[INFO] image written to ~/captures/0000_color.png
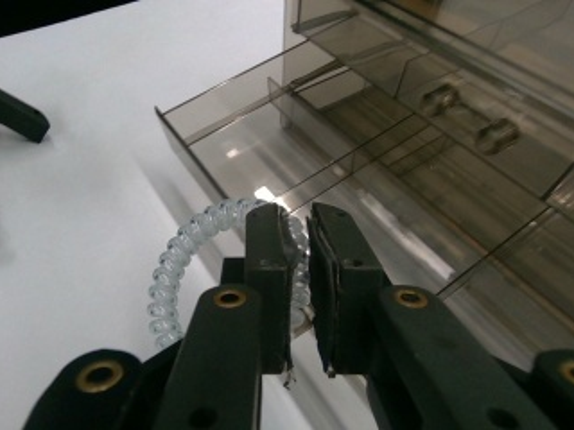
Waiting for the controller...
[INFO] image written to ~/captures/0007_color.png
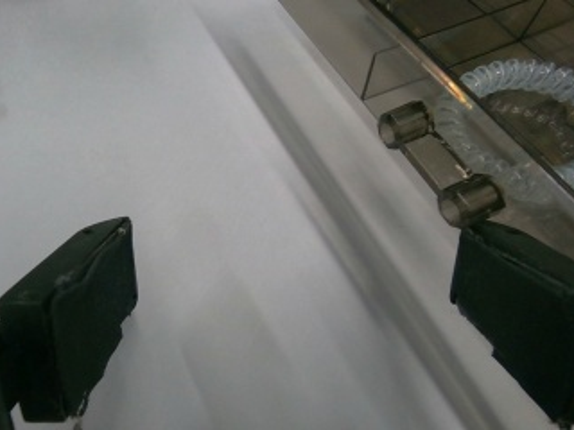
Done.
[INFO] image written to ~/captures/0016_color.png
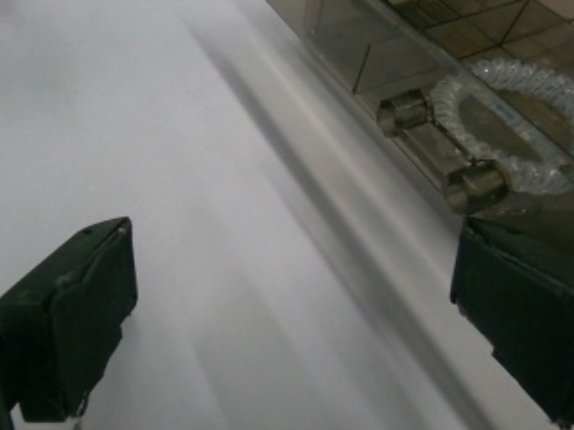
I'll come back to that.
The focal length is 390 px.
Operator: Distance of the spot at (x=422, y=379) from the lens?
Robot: ~11.9 cm
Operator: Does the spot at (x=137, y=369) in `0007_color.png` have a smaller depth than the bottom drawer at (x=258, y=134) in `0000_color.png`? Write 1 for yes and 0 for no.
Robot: 1
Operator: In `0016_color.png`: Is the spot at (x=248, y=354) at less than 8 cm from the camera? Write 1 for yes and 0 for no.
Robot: 0
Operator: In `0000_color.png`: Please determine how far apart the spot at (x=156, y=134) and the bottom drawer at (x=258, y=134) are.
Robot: ~7.1 cm
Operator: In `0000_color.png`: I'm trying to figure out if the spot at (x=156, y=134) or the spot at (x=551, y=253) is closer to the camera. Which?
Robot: the spot at (x=551, y=253)
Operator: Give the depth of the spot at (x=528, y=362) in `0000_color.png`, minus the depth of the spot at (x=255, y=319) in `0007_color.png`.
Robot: 6.1 cm
